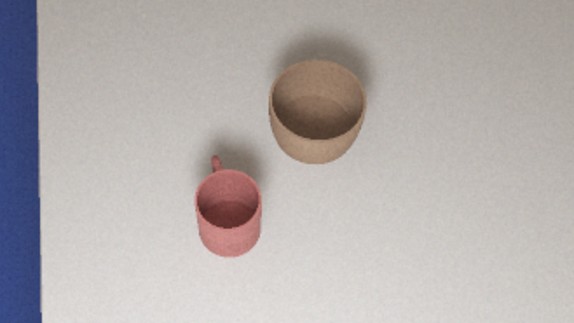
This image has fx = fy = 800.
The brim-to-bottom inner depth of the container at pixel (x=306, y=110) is 6.9 cm.
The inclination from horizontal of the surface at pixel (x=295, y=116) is 0 deg.
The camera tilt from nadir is 28 deg.
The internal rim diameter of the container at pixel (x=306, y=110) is 11.4 cm.
